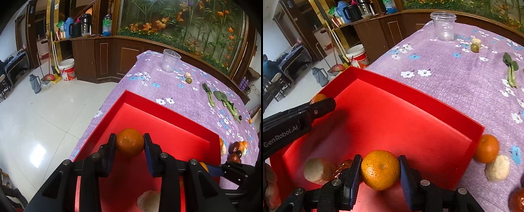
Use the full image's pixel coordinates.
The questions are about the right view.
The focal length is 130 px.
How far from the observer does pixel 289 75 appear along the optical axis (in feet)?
7.917

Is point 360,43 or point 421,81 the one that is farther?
point 360,43

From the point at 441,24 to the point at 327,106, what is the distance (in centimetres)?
35.5

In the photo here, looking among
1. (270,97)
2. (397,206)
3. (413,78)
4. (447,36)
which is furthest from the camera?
(270,97)

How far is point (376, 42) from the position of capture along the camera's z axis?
4.549ft

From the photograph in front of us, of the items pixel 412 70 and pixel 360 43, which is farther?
pixel 360 43

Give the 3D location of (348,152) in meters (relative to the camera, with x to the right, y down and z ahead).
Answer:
(-0.058, 0.060, 0.150)

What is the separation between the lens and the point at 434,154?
0.428 feet

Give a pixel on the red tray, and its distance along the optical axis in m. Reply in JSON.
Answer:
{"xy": [422, 115], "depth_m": 0.165}

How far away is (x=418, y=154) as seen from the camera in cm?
13.4

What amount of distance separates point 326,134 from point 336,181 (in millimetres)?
127

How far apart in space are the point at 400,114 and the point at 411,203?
123mm

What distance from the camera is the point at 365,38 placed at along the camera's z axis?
4.633ft

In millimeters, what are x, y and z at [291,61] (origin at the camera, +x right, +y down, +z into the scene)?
(-2565, -1300, 2368)

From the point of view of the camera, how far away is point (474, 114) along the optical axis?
155 mm

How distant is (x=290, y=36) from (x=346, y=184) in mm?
5067

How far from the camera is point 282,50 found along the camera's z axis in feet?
9.213

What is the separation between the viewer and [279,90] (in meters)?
2.286
